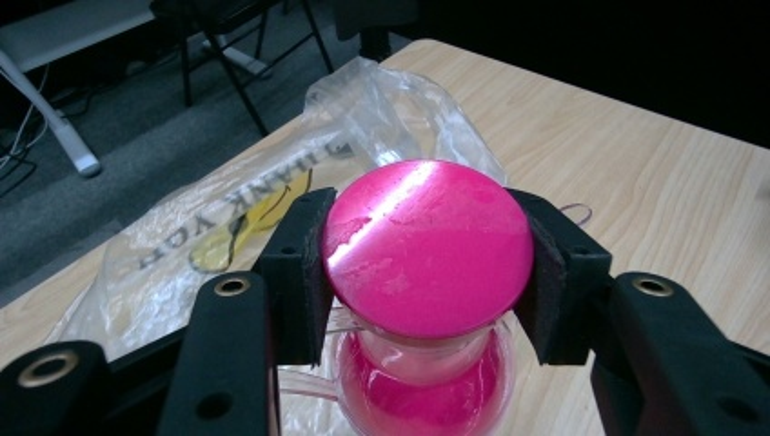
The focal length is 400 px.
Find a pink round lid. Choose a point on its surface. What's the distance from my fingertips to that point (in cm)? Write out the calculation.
Where the fingertips would meet: at (420, 225), depth: about 11.2 cm
Pink round lid: at (425, 244), depth: about 8.5 cm
Forward = object depth - fingertip depth = 8.5 - 11.2 = -2.7 cm
Right of the fingertips: about -0.1 cm
Down from the fingertips: about 0.4 cm
Total distance = sqrt(forward^2 + right^2 + down^2) = sqrt((-2.7)^2 + (-0.1)^2 + 0.4^2) = 2.7 cm
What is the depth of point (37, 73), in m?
1.610
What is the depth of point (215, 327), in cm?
6.3
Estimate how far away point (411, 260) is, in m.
0.083
